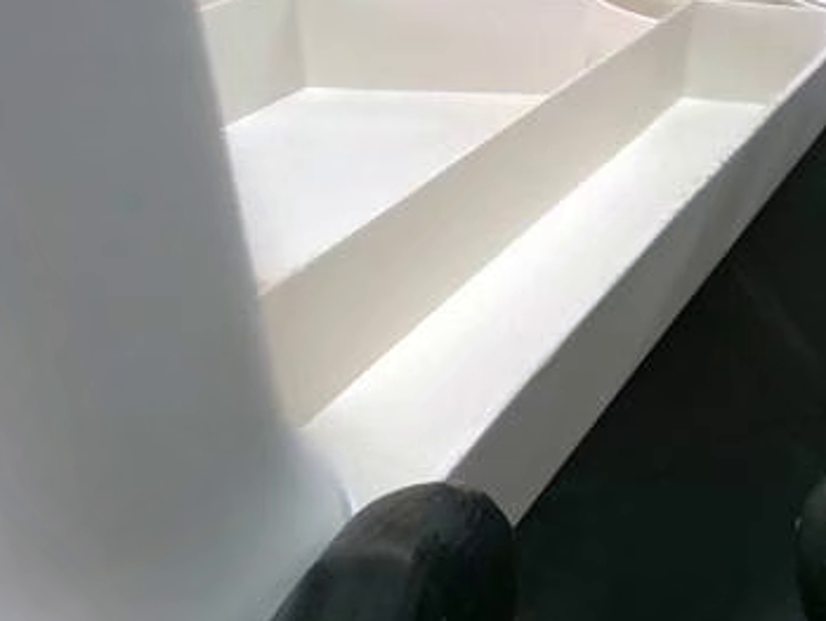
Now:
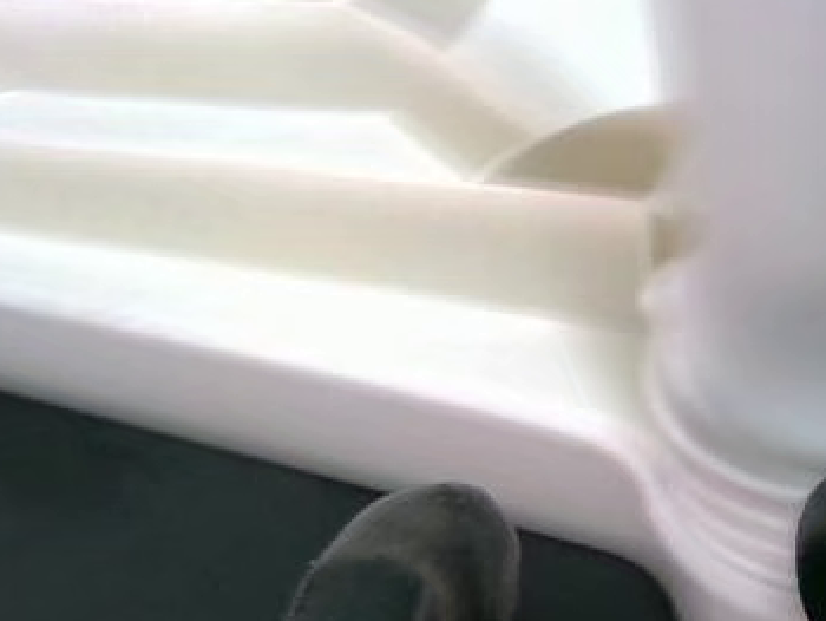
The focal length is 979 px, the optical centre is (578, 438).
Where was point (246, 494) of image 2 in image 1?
out of view
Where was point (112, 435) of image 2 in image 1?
out of view
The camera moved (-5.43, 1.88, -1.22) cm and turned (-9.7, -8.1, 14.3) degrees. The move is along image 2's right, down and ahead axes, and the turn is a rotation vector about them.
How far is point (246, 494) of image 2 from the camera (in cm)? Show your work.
Match in image 1: out of view, so can't triangulate
Depth by eye ≈ 17.5 cm
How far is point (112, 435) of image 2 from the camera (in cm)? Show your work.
Match in image 1: out of view, so can't triangulate
Depth by eye ≈ 19.3 cm
